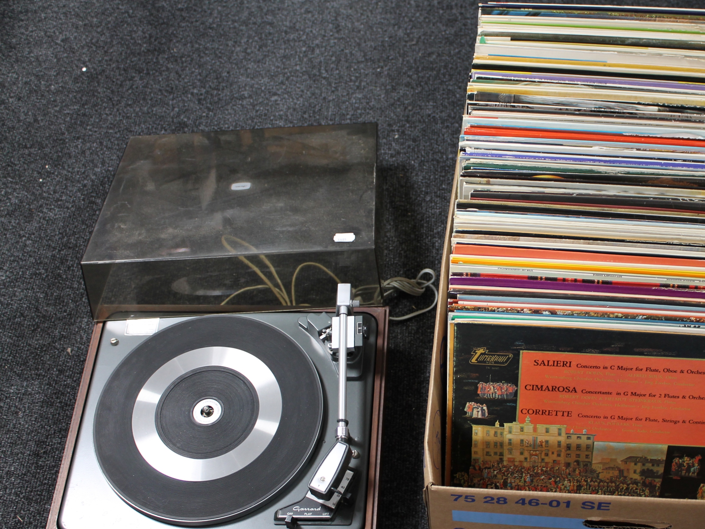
### would the turntable platter be more than 10 cm across
Yes or no?
yes

### length the smoked plastic dust cover please
Looks like 37 cm.

### Estimate the camera's range to the cardboard box.
The cardboard box sits about 106 cm away.

### What's the depth of the smoked plastic dust cover in this frame?
Depth: 131 cm.

### Distance from the smoked plastic dust cover near (237, 221) to the turntable platter near (207, 420)?
It comes to 27 cm.

